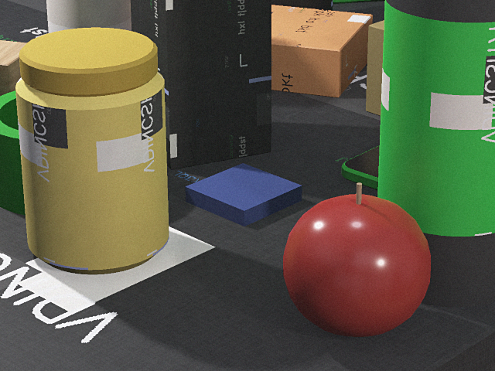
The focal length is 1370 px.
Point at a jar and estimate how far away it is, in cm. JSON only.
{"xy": [93, 149], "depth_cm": 69.2}
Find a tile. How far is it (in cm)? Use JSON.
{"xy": [244, 194], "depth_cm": 79.7}
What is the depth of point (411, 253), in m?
0.64
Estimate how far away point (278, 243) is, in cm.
76.1
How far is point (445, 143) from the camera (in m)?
0.66
